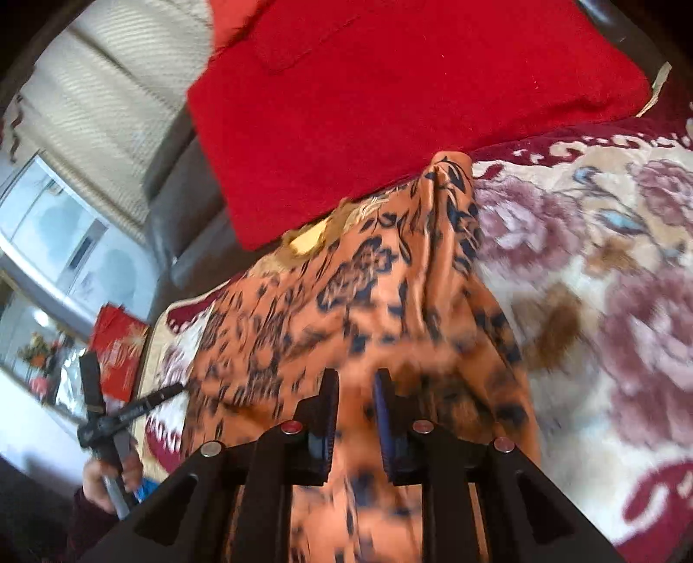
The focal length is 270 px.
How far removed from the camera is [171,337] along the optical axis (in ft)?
2.302

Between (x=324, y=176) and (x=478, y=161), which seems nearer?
(x=478, y=161)

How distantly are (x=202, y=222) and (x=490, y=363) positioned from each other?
2.369 feet

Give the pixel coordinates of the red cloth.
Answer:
(390, 108)

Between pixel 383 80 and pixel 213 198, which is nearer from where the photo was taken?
pixel 383 80

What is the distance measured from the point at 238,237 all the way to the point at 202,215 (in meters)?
0.207

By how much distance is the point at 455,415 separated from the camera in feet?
0.397

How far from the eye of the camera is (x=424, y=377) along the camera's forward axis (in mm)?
139

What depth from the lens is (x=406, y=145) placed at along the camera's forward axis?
31.7 centimetres

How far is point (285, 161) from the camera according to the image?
1.348 ft

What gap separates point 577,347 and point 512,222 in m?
0.120

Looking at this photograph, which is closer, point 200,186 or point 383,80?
point 383,80

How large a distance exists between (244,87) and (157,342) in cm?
78.5

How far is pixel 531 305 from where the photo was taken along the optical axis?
0.468 feet

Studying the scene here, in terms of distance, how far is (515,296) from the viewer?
0.152 m

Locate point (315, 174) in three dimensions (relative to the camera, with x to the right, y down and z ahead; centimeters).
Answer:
(-5.9, -21.6, 40.0)

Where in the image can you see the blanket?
(607, 282)

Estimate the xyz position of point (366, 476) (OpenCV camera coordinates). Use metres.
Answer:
(0.009, 0.096, 0.127)

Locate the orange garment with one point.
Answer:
[346, 303]

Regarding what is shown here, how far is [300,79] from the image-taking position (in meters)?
0.334
